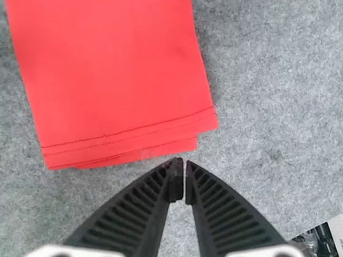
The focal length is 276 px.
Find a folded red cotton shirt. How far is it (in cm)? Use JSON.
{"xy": [104, 59], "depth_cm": 23.0}
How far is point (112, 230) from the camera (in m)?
0.09
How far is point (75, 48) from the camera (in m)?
0.23
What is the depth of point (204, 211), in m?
0.10
